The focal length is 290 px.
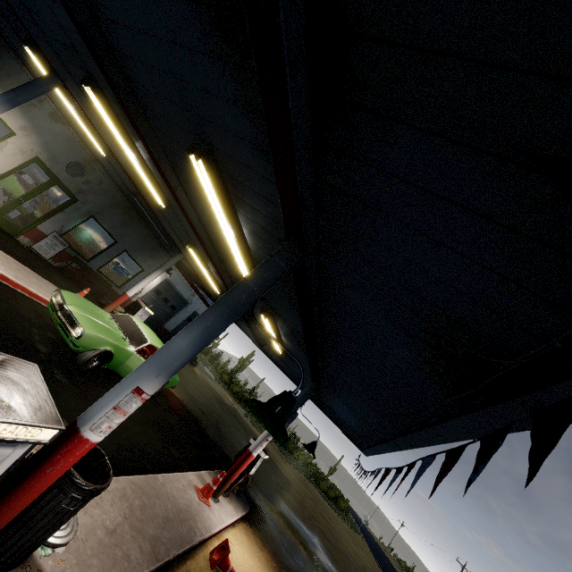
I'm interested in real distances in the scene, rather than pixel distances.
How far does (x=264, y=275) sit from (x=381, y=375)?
9.10 ft

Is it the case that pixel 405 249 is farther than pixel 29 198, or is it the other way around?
pixel 29 198

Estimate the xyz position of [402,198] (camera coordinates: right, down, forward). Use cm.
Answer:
(77, -58, 190)

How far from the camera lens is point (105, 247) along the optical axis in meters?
13.2

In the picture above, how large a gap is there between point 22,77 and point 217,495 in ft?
42.7

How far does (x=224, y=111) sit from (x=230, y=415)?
2397 centimetres

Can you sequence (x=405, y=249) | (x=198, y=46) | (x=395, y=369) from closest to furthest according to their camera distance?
(x=405, y=249) → (x=198, y=46) → (x=395, y=369)

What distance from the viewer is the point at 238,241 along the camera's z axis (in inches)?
194

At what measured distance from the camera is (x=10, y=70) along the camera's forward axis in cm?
819

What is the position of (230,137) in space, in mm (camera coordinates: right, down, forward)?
(-589, -1569, 3016)

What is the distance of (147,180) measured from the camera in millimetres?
6859

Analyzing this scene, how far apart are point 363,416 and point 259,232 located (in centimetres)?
592

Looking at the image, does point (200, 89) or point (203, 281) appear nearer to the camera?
point (200, 89)

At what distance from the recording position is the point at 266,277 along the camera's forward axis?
2.90 metres

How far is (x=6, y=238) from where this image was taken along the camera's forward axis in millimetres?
9781

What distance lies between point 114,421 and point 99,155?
11.7 metres

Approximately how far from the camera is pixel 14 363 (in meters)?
1.98

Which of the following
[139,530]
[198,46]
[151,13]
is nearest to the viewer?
[198,46]

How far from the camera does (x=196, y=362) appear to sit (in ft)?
84.2

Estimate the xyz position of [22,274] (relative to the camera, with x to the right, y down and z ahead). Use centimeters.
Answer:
(-730, -31, 793)

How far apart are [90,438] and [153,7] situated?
371 centimetres

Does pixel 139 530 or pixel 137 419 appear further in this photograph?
pixel 137 419

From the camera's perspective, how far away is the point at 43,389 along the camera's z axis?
2029mm
